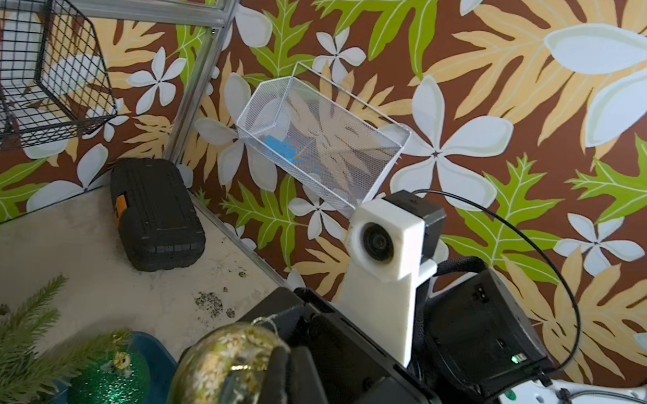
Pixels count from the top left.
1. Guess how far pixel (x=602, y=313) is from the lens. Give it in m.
0.627m or so.
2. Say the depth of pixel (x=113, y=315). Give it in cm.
55.7cm or so.
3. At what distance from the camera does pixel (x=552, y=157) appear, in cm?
I'd estimate 57.4cm.
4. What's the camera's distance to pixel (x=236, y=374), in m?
0.128m from the camera.
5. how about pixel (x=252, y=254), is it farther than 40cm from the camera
Yes
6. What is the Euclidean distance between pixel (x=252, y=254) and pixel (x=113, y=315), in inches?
14.5in or so.
